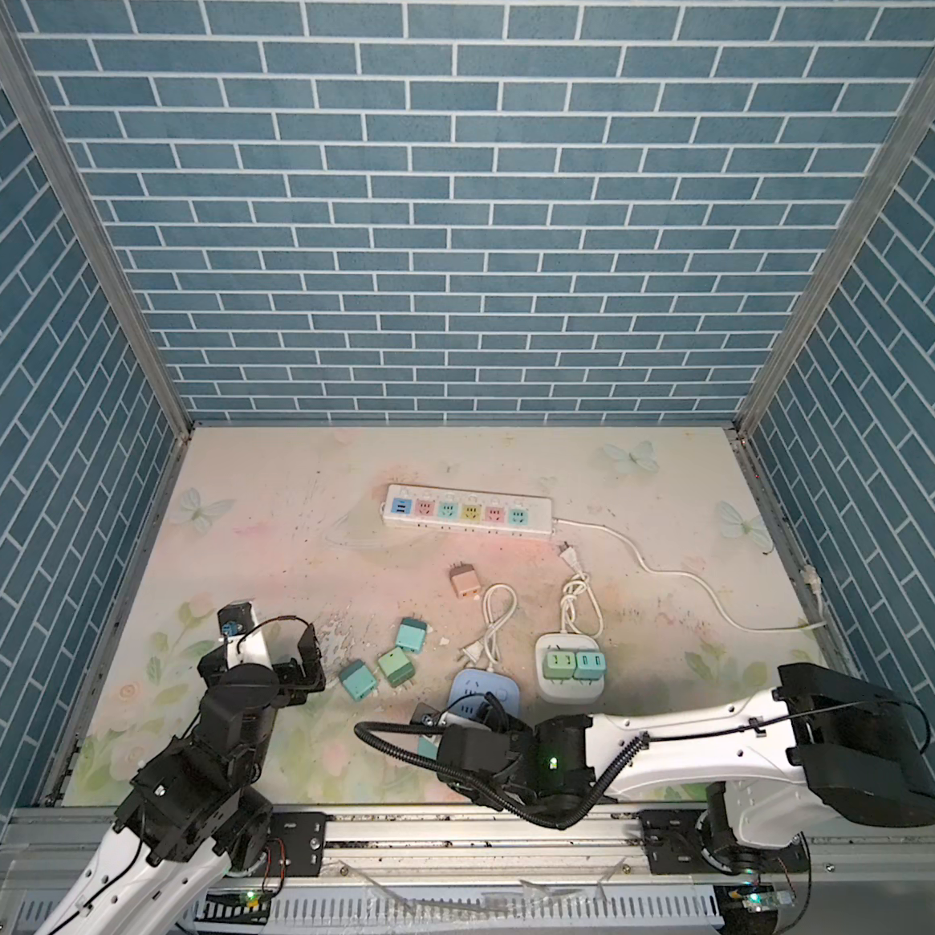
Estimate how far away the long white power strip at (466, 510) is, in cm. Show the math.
Endpoints: (380, 504), (552, 517)
Physical size ≈ 31.0 cm
Size in the image = √((552 - 380)² + (517 - 504)²) = 172 px
Focal length ≈ 590 px
Depth = focal length × physical size / size in the image = 590 × 31.0 / 172 = 106.3 cm
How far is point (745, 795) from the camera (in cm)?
61.7
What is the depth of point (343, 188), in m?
0.896
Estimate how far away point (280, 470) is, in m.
1.164
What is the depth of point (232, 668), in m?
0.593
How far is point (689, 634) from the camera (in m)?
0.950
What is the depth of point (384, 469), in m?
1.161
